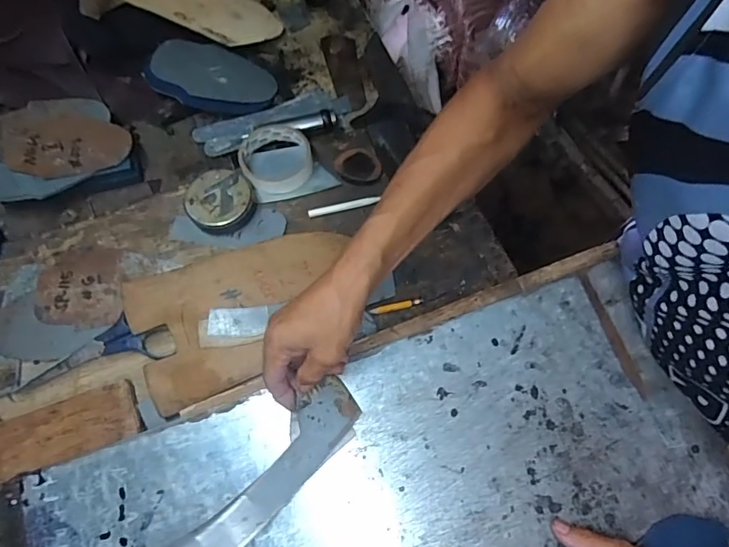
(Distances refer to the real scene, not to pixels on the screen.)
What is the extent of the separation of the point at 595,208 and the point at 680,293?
4.491 feet

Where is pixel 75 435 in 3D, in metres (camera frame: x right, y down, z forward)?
(-0.276, 0.157, 0.461)

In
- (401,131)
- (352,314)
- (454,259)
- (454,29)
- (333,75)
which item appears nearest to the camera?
(352,314)

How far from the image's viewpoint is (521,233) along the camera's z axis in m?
1.558

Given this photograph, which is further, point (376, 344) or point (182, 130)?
point (182, 130)

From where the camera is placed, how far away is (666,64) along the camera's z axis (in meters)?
0.237

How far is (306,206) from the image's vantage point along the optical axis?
22.64 inches

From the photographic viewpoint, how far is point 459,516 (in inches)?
16.25

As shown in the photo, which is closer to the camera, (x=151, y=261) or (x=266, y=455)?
(x=266, y=455)

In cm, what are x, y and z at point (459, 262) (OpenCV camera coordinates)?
(11.2, -1.1, 53.9)

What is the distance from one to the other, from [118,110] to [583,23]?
1.945 feet

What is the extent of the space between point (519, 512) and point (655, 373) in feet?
0.636

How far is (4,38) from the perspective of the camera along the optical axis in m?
0.613

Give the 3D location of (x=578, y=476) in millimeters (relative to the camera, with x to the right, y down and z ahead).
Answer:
(203, 192, 419)

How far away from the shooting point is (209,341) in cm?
49.9

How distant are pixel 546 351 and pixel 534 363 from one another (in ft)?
0.058

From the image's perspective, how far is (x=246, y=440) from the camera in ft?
1.475

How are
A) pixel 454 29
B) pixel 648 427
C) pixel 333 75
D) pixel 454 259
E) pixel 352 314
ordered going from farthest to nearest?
pixel 454 29 > pixel 333 75 > pixel 454 259 > pixel 648 427 > pixel 352 314

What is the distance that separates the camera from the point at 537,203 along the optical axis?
156.7 cm

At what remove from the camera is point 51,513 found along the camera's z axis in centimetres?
43.1

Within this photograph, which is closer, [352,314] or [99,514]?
[352,314]

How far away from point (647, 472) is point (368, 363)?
11.30 inches
